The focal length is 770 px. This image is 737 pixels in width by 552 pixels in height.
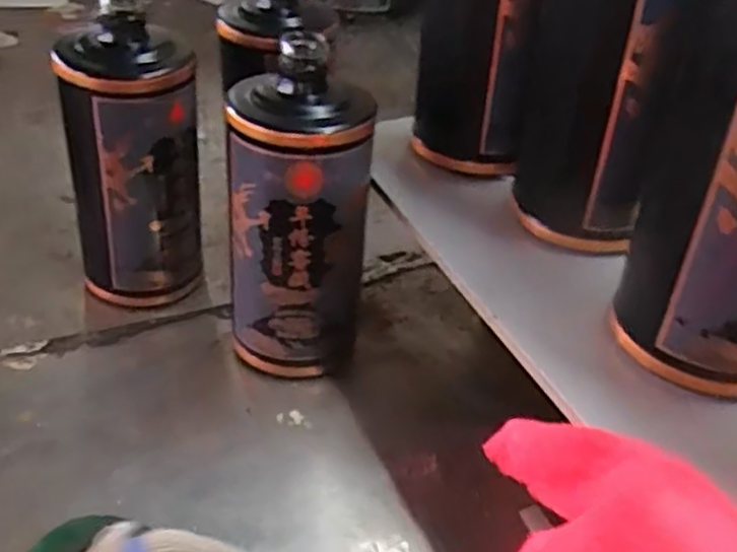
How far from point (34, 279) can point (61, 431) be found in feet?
0.488

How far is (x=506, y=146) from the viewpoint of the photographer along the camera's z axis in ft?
1.423

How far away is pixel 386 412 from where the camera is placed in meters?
0.465

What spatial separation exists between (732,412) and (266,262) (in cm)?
24.2

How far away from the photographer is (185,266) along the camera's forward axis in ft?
1.710

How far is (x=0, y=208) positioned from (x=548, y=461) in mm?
470

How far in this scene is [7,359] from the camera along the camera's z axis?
47.4 centimetres

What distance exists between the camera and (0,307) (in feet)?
1.665

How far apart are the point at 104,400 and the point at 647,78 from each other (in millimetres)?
334

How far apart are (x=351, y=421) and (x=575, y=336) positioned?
0.512ft

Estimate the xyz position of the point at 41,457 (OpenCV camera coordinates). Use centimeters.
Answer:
(-17.7, 9.8, 41.7)

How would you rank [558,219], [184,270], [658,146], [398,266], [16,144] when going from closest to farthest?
[658,146], [558,219], [184,270], [398,266], [16,144]

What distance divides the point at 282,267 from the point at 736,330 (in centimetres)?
23.2

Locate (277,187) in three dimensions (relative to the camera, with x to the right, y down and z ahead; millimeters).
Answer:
(-47, -46, 401)

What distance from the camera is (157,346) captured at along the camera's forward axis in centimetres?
49.5

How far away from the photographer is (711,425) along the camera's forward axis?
1.030 ft

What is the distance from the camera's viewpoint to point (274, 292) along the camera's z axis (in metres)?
0.440

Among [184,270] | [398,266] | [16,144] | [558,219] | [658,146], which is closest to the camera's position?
[658,146]

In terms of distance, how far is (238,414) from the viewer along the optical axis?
449 millimetres

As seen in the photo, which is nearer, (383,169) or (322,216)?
(322,216)

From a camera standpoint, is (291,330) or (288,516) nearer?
(288,516)

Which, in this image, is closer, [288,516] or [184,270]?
[288,516]

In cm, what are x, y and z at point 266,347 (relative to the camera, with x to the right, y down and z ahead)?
(-6.1, 4.3, 46.3)
